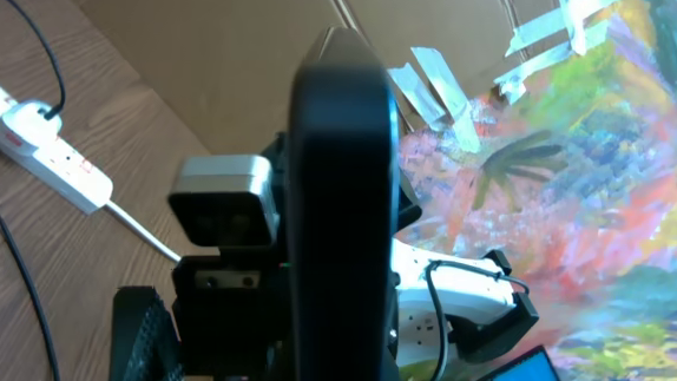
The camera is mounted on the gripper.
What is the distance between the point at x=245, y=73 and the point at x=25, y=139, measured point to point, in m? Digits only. 0.478
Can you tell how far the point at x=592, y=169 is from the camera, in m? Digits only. 1.095
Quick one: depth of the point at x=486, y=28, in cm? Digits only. 84.4
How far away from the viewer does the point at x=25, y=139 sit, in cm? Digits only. 44.3
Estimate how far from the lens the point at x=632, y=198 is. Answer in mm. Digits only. 1173
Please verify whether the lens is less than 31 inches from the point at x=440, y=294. yes
